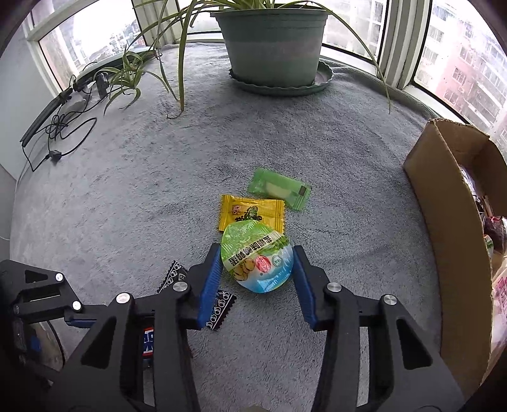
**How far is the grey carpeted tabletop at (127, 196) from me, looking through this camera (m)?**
0.166 metres.

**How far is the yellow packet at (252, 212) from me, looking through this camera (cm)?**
13.6 centimetres.

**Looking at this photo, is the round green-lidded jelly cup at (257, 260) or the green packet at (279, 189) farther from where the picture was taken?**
The green packet.

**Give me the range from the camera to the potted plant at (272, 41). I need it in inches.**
6.1 inches.

